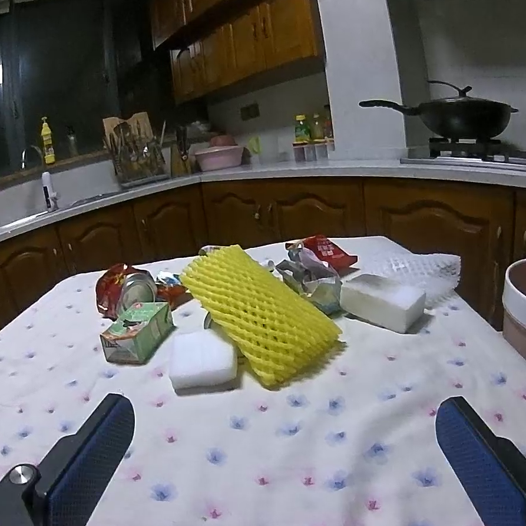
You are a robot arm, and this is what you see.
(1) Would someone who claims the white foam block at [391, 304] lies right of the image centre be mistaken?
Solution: no
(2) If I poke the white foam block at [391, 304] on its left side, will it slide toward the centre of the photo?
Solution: no
